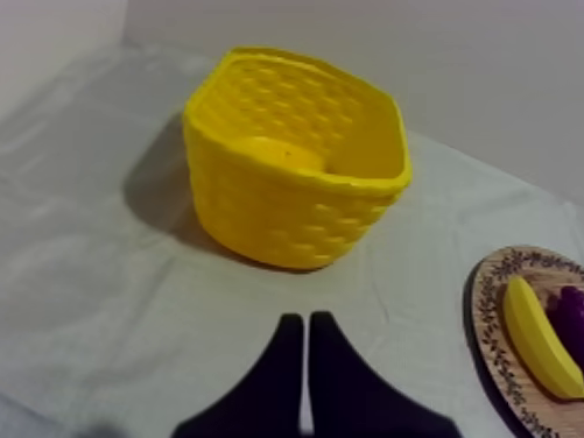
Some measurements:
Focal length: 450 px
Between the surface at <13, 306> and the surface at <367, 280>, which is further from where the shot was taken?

surface at <367, 280>

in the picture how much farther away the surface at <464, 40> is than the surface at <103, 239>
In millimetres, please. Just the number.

219

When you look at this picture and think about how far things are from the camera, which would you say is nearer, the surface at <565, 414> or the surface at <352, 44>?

surface at <565, 414>

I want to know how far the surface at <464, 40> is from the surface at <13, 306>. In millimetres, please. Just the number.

651

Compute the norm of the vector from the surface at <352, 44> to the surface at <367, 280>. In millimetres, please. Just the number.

399

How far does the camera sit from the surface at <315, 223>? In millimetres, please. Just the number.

354

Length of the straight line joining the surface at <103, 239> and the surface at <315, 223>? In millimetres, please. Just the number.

188

